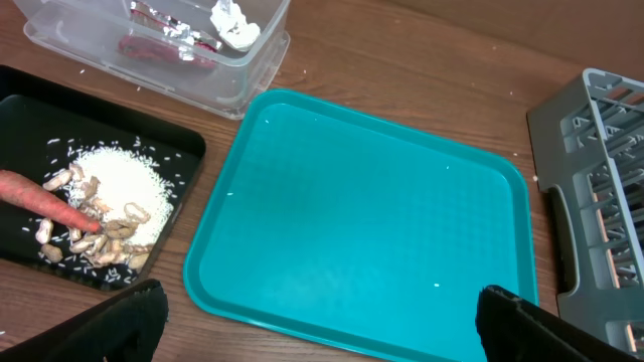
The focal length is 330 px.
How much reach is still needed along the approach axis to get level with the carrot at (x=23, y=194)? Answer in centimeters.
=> 20.9
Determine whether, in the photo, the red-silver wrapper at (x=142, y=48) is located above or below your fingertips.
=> above
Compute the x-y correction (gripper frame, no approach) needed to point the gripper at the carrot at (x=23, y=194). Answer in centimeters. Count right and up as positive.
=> -29.4, -7.9
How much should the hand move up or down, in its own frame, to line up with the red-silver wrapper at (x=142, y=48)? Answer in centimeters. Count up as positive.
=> 4.6
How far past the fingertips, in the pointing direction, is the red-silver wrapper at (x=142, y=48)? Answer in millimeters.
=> 333
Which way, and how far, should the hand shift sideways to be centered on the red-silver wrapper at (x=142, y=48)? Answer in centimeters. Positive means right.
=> -20.9
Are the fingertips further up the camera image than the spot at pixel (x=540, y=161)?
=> no
